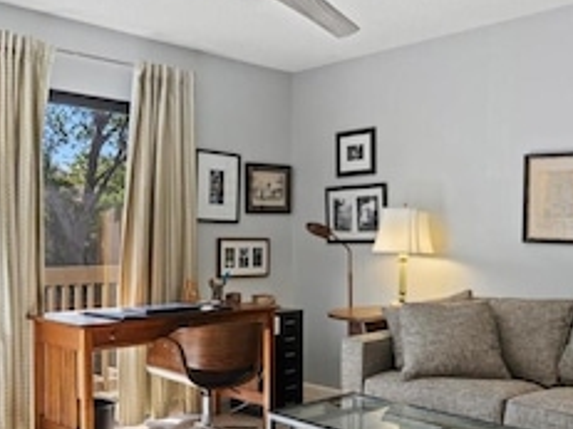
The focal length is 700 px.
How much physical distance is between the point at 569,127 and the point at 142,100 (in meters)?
2.57

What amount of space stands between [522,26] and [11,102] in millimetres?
2913

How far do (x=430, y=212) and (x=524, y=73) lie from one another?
1.03 meters

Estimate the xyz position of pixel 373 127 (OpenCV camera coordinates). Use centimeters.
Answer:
(62, -59, 490)

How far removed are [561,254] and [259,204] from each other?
2.25 metres

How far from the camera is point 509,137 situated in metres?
4.14

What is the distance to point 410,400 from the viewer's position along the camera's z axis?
329 cm

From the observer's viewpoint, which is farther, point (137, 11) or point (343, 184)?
point (343, 184)

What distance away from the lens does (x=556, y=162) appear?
3884 mm

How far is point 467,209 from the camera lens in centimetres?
434

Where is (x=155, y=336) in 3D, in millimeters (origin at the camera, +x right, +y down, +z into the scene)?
(-695, 663, 3781)

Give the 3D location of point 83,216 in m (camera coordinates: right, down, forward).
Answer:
(-1.29, 0.03, 4.59)

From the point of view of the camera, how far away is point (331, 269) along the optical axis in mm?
5160

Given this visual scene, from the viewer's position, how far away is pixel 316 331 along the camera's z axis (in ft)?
17.1

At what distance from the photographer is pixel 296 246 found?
5.41 metres

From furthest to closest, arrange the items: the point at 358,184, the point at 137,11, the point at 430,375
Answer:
the point at 358,184, the point at 137,11, the point at 430,375

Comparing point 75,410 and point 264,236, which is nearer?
point 75,410

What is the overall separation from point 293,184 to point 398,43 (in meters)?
1.36

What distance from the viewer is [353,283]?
4.99 metres

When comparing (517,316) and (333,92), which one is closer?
(517,316)

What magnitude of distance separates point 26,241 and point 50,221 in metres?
0.50

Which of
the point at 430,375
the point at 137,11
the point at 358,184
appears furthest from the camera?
the point at 358,184

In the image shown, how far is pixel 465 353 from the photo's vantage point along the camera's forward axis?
3.48 m
